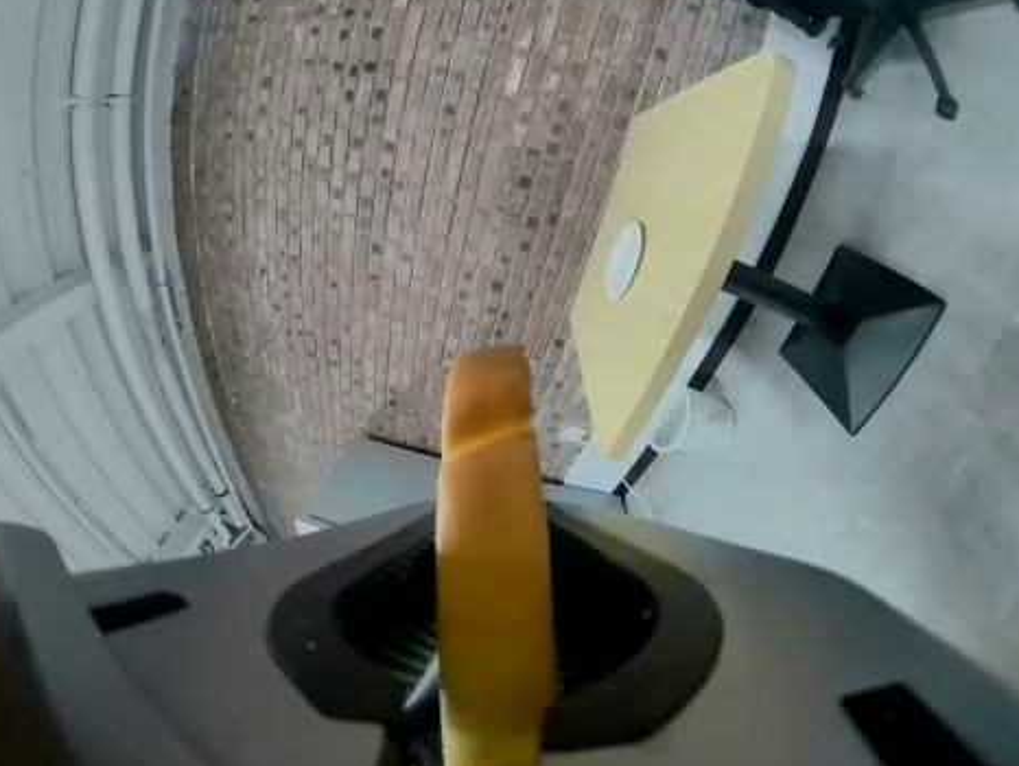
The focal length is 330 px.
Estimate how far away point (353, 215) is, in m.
1.158
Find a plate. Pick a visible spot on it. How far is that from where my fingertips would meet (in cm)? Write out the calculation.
Where the fingertips would meet: pixel (477, 505), depth ≈ 10.7 cm
Plate: pixel (624, 259), depth ≈ 63.1 cm
Forward = object depth - fingertip depth = 63.1 - 10.7 = 52.4 cm
Right of the fingertips ≈ 26.2 cm
Down from the fingertips ≈ -23.6 cm
Straight-line distance = √(forward² + right² + down²) = √(52.4² + 26.2² + (-23.6)²) = 63.2 cm
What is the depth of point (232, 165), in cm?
107.2
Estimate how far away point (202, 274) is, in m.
1.361
